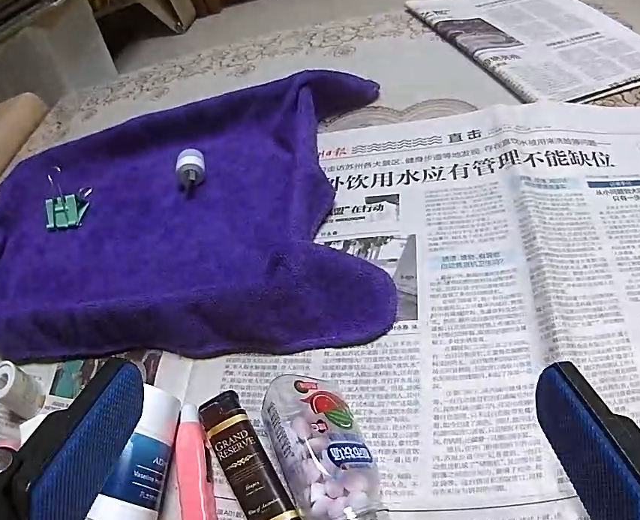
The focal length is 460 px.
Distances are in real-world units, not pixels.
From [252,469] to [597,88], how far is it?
36.2 centimetres

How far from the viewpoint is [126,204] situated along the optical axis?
0.359 metres

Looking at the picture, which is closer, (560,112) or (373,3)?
(560,112)

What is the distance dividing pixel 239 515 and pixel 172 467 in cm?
4.6

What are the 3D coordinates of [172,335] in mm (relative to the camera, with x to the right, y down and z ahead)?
(-82, 43, 246)

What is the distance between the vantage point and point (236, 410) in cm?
21.7

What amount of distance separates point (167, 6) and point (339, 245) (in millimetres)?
2076

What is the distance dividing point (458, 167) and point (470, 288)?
0.097 metres

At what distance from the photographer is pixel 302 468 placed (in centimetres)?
17.0

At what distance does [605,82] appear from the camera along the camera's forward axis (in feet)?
1.015

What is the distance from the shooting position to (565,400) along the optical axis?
8.9 centimetres

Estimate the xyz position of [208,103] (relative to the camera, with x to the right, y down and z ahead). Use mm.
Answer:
(-96, -131, 369)

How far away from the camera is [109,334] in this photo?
0.255 meters

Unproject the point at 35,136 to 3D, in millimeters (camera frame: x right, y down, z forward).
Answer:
(-407, -168, 551)

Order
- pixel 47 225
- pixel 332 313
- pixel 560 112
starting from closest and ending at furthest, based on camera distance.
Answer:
1. pixel 332 313
2. pixel 560 112
3. pixel 47 225

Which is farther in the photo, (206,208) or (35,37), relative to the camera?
(35,37)

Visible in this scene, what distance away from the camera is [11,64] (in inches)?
50.07

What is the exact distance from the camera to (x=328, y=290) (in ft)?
0.767

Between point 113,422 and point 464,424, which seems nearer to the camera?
point 113,422

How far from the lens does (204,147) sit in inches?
14.98

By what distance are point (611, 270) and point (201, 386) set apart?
0.763 feet

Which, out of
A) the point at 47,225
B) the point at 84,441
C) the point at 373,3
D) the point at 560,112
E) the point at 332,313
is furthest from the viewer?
the point at 373,3

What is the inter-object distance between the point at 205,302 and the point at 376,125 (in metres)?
0.200
